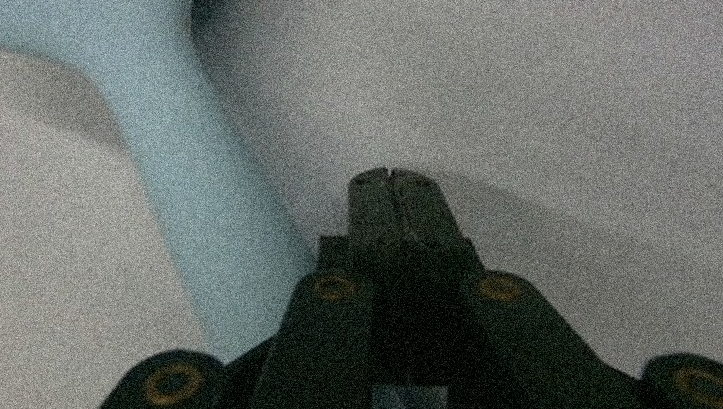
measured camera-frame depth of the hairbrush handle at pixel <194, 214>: 9.0 centimeters
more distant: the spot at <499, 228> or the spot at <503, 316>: the spot at <499, 228>
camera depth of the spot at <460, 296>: 6.9 centimeters
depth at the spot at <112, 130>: 12.3 centimeters
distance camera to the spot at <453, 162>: 11.1 centimeters
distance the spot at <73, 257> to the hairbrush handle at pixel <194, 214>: 5.5 centimeters
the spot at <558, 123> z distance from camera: 10.8 centimeters
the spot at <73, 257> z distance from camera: 12.3 centimeters
